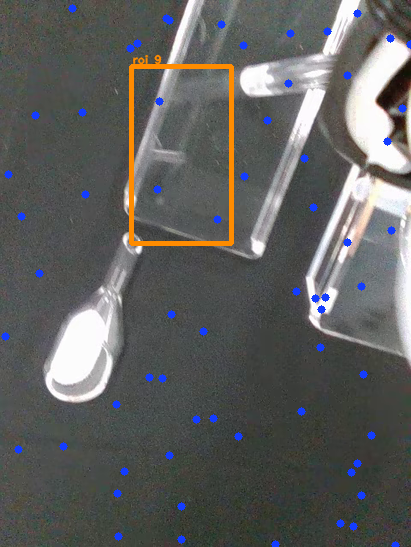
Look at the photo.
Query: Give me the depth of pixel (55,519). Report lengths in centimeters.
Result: roughly 34.9 cm
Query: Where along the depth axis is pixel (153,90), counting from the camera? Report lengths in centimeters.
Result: roughly 29.4 cm
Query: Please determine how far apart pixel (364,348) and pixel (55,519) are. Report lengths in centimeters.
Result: roughly 25.3 cm
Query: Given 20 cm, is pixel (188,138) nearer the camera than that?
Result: no
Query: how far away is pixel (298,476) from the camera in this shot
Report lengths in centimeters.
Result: roughly 41.8 cm
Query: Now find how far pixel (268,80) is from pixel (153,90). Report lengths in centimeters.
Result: roughly 6.7 cm
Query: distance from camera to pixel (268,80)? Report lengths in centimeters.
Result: roughly 30.2 cm
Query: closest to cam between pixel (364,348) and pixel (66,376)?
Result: pixel (66,376)
